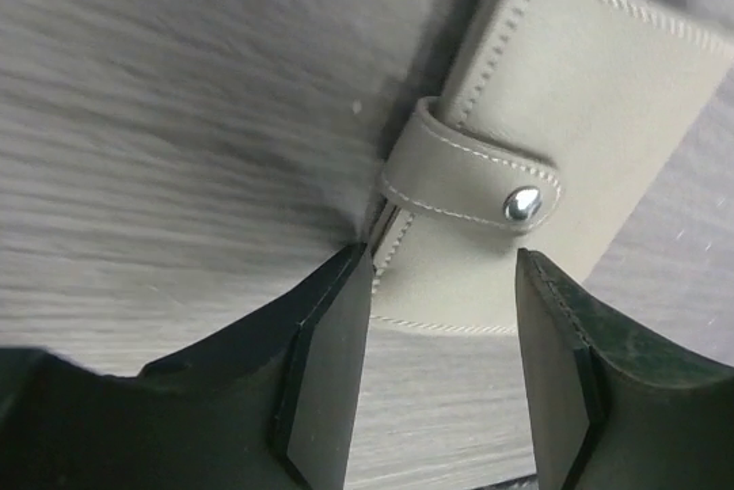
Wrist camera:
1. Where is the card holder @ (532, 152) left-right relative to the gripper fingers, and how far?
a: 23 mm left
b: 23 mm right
b
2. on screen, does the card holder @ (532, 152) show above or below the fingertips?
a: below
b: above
b
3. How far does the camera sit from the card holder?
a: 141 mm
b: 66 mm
a
